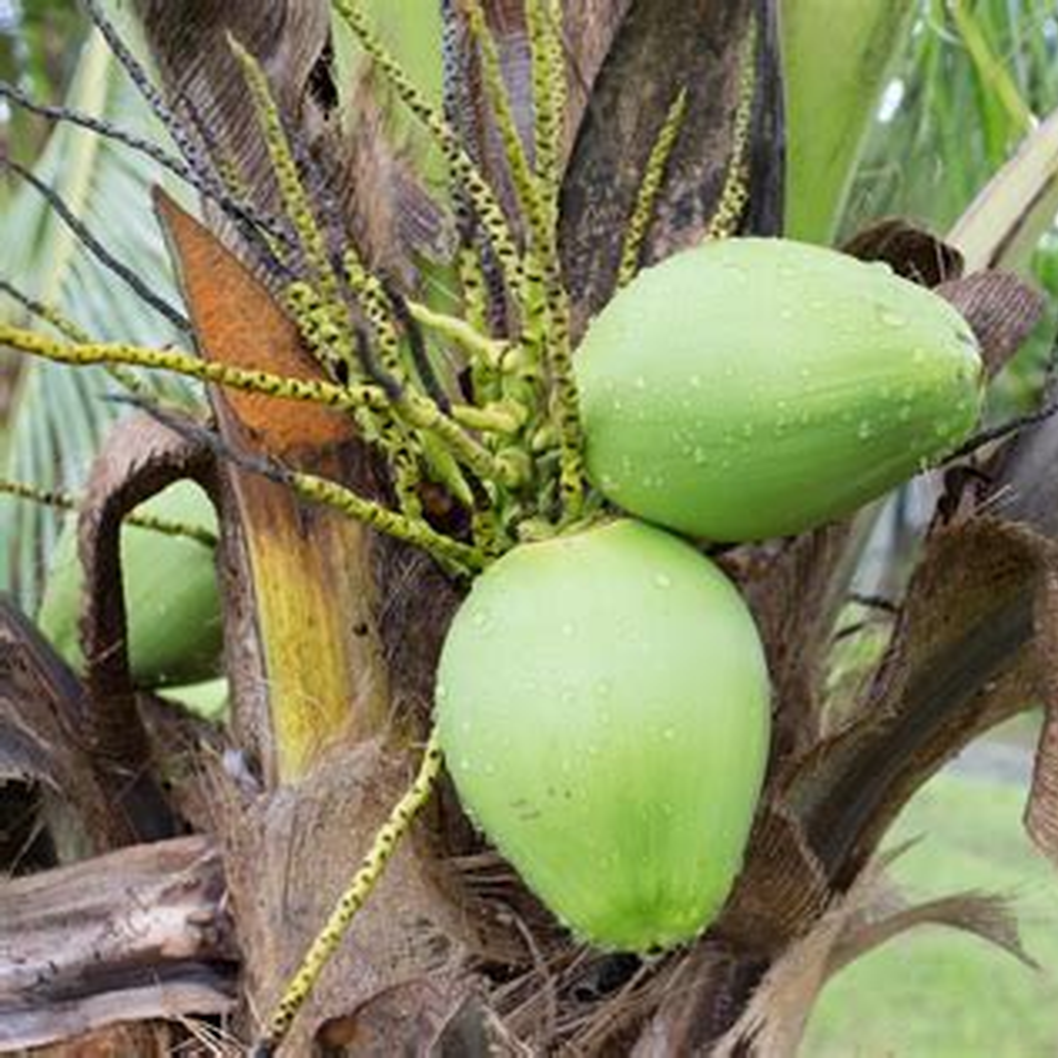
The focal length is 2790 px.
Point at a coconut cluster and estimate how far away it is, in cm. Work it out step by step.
Location: (644, 614)
Opposite edges: (537, 888), (832, 252)
Apparent size = √((832 − 537)² + (888 − 252)²) = 701 px
Real size ≈ 37.2 cm
Depth = focal length × real size ÷ apparent size = 2790 × 37.2 ÷ 701 = 148.1 cm
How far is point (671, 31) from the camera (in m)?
1.75
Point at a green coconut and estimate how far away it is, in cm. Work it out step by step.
Location: (611, 728)
Opposite edges: (574, 537), (651, 949)
Apparent size = √((651 − 574)² + (949 − 537)²) = 419 px
Real size ≈ 21.9 cm
Depth = focal length × real size ÷ apparent size = 2790 × 21.9 ÷ 419 = 145.8 cm
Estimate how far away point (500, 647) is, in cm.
146.7
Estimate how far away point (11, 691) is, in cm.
182.9
